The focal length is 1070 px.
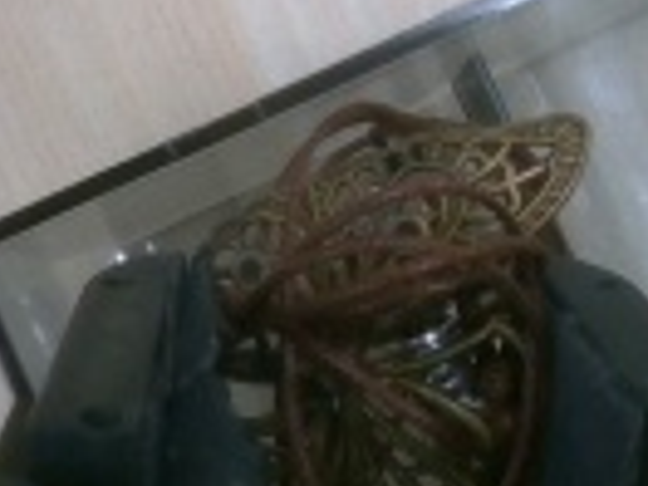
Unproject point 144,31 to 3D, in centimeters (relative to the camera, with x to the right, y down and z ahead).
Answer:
(-2.7, -3.1, 15.8)

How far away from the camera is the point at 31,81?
0.519 feet

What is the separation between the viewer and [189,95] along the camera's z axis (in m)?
0.158

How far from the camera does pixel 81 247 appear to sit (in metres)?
0.157

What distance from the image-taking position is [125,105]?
15.8cm

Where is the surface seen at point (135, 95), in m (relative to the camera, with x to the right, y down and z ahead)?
(-0.028, -0.022, 0.158)

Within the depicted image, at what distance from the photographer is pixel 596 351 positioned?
8.1 cm

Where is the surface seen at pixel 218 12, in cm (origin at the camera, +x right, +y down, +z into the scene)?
(-1.6, -3.4, 15.9)

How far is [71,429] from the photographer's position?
69 mm

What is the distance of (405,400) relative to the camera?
0.306ft

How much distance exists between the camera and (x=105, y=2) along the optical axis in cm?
15.8

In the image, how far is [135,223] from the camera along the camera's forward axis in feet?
0.506
